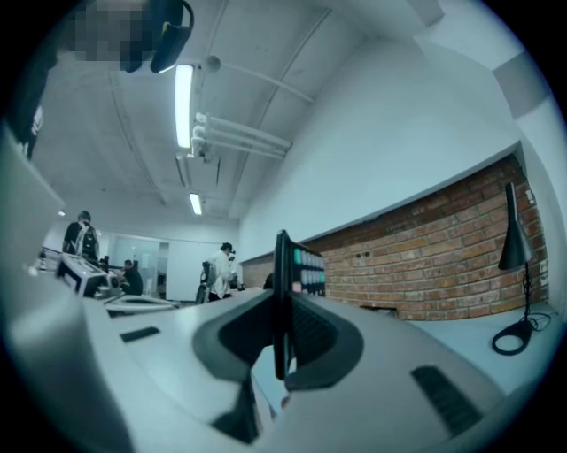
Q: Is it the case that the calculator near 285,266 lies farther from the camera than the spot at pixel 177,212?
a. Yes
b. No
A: b. No
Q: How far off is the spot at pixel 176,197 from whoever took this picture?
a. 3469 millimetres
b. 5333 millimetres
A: a. 3469 millimetres
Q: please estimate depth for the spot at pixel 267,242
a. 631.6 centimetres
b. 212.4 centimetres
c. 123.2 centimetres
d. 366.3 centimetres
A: b. 212.4 centimetres
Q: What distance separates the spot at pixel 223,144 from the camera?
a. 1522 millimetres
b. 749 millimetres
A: a. 1522 millimetres
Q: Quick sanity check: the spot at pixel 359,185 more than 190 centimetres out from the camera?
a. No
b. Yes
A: a. No
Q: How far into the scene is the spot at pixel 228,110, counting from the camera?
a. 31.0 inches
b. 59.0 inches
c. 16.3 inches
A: b. 59.0 inches
